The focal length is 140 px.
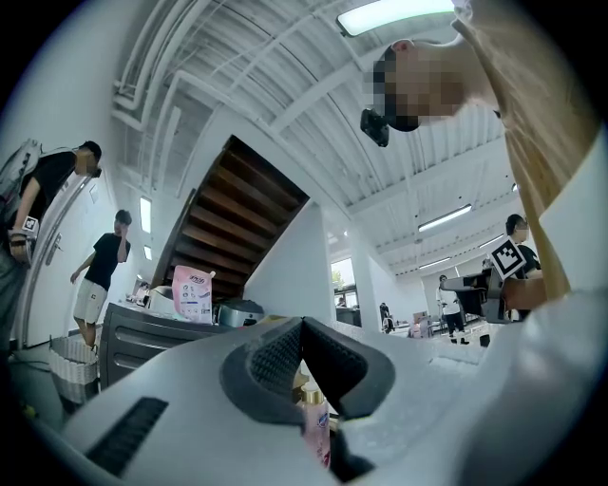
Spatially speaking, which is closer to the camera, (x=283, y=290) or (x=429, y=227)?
(x=283, y=290)

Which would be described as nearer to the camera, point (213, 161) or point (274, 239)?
point (213, 161)

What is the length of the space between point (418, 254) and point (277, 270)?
4343mm

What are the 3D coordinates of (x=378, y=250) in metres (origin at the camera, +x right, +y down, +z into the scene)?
(1.971, 0.142, 3.646)

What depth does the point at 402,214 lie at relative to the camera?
8.289 ft

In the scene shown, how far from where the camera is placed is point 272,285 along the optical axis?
2059mm

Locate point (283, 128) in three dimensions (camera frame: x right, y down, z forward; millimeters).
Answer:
(-220, -1154, 1183)

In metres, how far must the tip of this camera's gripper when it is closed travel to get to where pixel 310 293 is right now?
1.558

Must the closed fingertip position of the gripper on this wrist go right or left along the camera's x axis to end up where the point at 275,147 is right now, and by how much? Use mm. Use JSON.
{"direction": "left", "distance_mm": 314}

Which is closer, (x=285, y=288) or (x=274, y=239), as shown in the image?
(x=285, y=288)

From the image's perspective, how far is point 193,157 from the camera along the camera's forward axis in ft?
4.096

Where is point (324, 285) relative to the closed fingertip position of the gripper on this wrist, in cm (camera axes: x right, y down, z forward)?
(19.3, 38.5, 140.3)

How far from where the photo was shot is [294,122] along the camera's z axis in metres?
1.272

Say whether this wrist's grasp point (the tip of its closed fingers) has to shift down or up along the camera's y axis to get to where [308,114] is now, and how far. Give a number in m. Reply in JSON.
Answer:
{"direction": "up", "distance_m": 1.424}

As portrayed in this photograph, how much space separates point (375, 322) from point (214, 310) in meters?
2.179

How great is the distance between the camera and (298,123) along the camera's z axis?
1.283m

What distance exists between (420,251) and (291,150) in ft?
14.553

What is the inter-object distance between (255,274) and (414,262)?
14.634 ft

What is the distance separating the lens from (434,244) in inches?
131.60

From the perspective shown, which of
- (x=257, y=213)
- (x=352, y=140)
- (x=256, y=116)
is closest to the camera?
(x=256, y=116)

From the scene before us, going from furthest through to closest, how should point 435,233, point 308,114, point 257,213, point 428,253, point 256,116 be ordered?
point 428,253
point 435,233
point 257,213
point 308,114
point 256,116

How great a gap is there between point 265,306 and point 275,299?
0.829 ft

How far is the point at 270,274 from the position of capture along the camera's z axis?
2169 mm

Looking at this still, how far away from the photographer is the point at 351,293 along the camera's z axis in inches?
146.90

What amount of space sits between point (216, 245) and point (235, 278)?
785 mm

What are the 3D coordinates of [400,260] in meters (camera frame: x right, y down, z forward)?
(3.028, 0.503, 4.103)

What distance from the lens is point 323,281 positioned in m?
1.541
